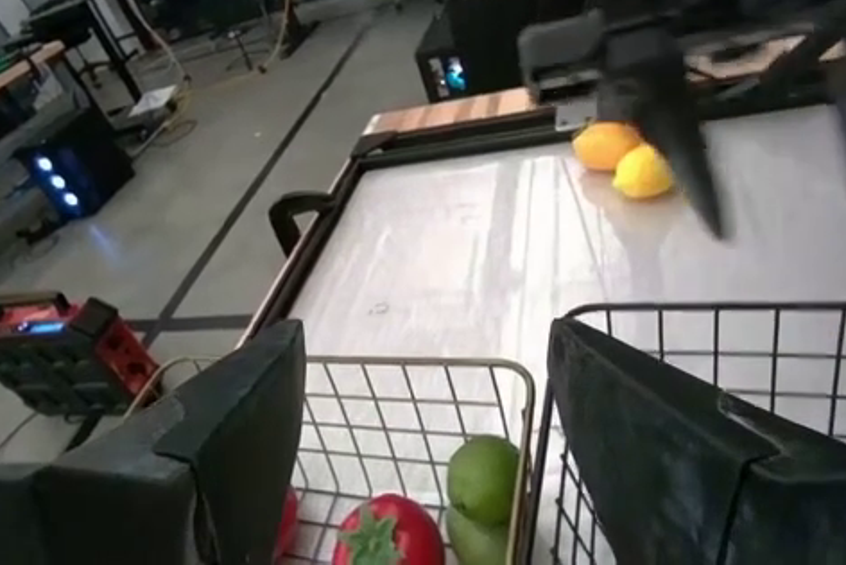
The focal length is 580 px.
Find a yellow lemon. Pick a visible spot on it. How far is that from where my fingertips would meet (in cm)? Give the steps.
Where the fingertips would meet: pixel (427, 349), depth ~ 11.0 cm
Yellow lemon: pixel (644, 180), depth ~ 58.4 cm
Forward = object depth - fingertip depth = 58.4 - 11.0 = 47.4 cm
Right of the fingertips ~ 26.4 cm
Down from the fingertips ~ -8.7 cm
Distance = sqrt(forward**2 + right**2 + down**2) = sqrt(47.4**2 + 26.4**2 + (-8.7)**2) = 54.9 cm
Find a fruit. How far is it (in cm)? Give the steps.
Location: (484, 460)
Edge pixels: (483, 436), (483, 524)
Size in pixels = 524 - 436 = 88 px
Physical size ~ 4.9 cm
Depth = focal length * physical size / size in pixels = 580 * 4.9 / 88 = 32.3 cm
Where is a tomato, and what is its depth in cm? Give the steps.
Location: (389, 531)
Edge pixels: (341, 529), (438, 529)
Size in pixels = 438 - 341 = 97 px
Physical size ~ 5.8 cm
Depth = focal length * physical size / size in pixels = 580 * 5.8 / 97 = 34.7 cm
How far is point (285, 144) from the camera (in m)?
3.324
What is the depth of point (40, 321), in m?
1.786
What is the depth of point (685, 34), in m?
0.220
